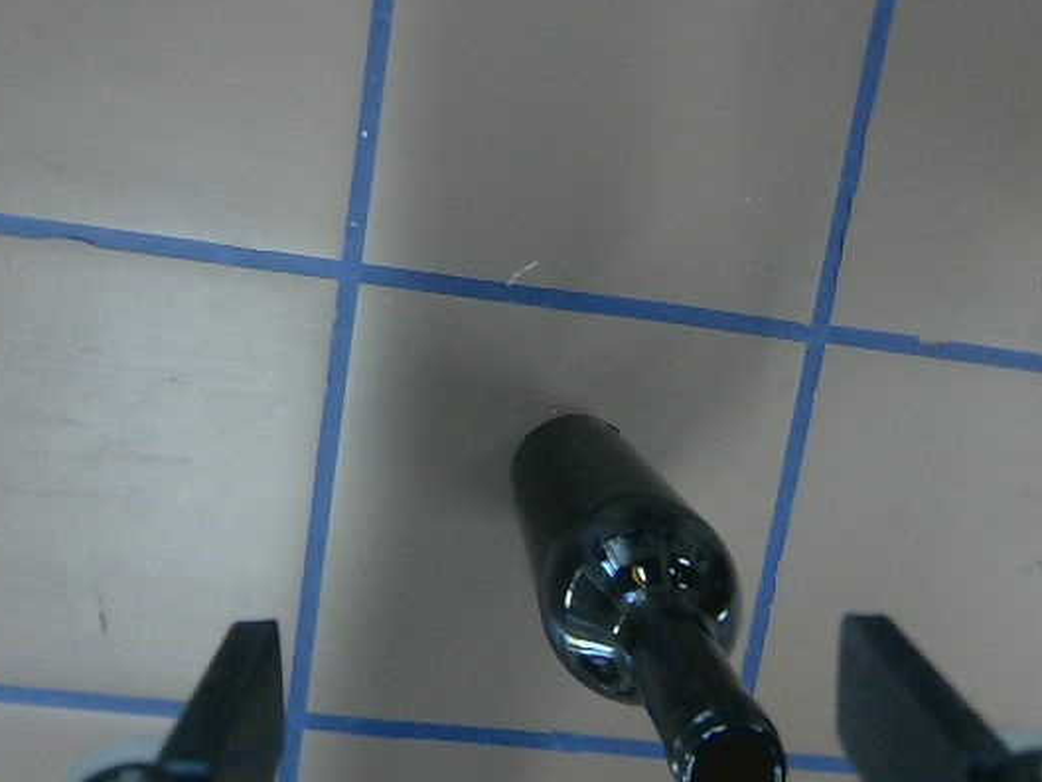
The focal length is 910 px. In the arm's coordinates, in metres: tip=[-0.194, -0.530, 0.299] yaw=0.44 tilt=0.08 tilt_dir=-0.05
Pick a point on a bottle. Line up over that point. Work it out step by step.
Bottle: at (632, 573)
Where the gripper would land: (466, 341)
Offset right in the image: about 0.046 m
Offset up in the image: about -0.052 m
Image right, in the arm's axes = (cos(yaw), sin(yaw)) = (cos(0.44), sin(0.44)) = (0.905, 0.426)
Image up, in the arm's axes = (-sin(yaw), cos(yaw)) = (-0.426, 0.905)
Move = offset right * image right + offset up * image up = 0.046 * (0.905, 0.426) + (-0.052) * (-0.426, 0.905) = (0.064, -0.027) m
New position = tip + move = (-0.194, -0.530) + (0.064, -0.027) = (-0.130, -0.557) m
Distance to move = sqrt(0.064^2 + (-0.027)^2) = 0.069 m
Already lined up (within 0.02 m)? 0.069 >= 0.02, so no
